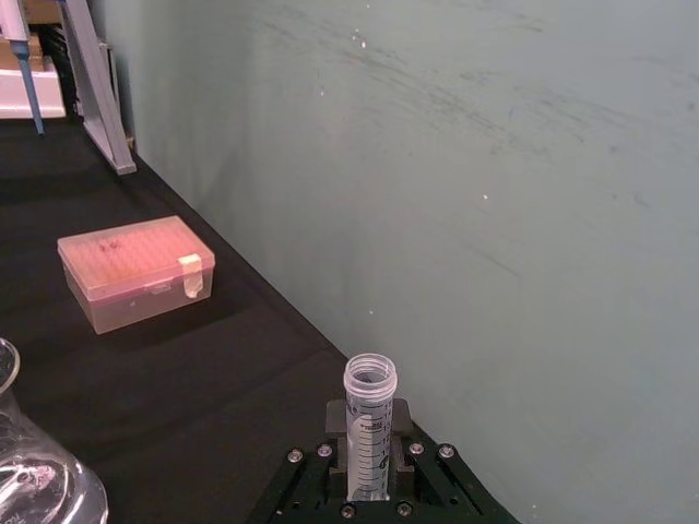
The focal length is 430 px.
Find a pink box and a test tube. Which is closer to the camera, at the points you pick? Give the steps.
Pink box: at (129, 273), depth ≈ 37.5 cm
Test tube: at (369, 371), depth ≈ 15.1 cm
Depths: 15.1 < 37.5
Closer: test tube
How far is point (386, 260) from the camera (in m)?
0.860
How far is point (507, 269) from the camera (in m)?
0.677
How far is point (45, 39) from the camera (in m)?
1.524
